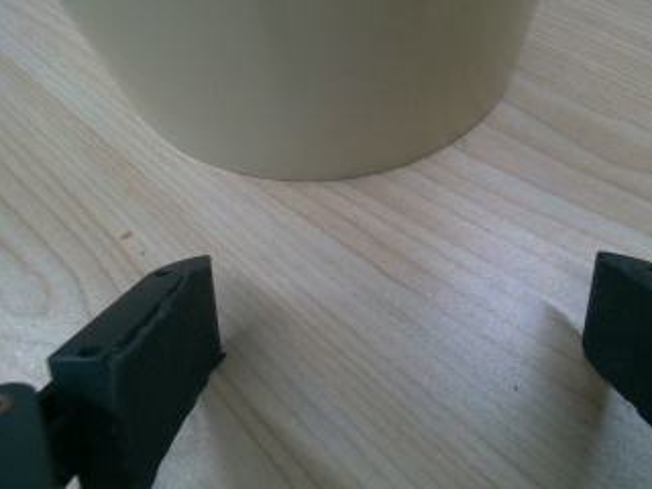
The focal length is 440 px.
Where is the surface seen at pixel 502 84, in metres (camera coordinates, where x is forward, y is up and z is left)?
(0.125, 0.047, -0.052)

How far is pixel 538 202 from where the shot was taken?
0.113 m

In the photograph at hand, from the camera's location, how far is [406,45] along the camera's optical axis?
88mm

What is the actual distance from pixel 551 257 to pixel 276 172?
7.4cm

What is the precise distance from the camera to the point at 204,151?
0.400ft

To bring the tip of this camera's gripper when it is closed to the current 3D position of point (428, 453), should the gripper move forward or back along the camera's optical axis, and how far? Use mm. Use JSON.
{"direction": "back", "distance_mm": 24}

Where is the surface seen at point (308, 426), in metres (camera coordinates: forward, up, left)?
(0.092, -0.038, 0.003)

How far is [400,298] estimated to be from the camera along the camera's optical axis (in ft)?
0.340

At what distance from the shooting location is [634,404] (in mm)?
70

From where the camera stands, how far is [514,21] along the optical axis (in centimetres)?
10.4

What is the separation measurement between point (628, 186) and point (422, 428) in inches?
3.39

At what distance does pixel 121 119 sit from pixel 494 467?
0.447 feet

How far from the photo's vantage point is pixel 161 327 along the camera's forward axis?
0.068 metres

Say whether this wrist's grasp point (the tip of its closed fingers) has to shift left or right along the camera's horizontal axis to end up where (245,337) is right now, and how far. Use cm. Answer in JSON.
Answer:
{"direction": "left", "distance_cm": 3.7}

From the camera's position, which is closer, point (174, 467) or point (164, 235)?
point (174, 467)

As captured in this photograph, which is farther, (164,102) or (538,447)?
(164,102)

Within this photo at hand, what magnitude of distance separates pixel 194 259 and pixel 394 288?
1.80 inches

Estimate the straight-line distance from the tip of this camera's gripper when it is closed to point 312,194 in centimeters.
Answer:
3.1

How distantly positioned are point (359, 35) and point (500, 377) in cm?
7.6

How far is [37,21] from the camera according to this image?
0.164 m

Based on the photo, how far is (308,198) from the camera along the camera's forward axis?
0.119m

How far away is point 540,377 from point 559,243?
3.5 cm

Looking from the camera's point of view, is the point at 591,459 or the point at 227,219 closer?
the point at 591,459

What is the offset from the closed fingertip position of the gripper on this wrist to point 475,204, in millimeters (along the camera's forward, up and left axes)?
(3, 17, -21)

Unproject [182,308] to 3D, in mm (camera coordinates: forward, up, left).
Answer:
(75, -11, 23)
